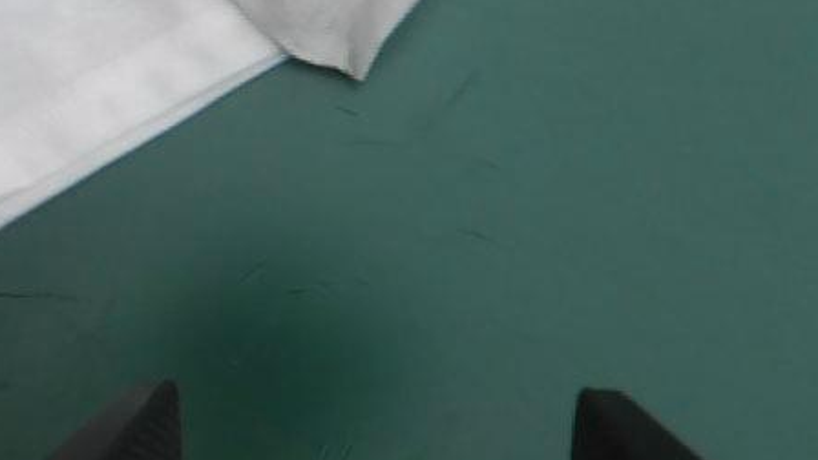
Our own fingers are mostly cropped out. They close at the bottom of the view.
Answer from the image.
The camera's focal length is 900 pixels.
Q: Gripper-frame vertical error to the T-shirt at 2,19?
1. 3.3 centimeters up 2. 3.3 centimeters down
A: 1
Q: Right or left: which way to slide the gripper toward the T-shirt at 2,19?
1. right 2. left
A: 2
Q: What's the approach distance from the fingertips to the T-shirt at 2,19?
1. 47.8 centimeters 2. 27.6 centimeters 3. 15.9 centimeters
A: 3
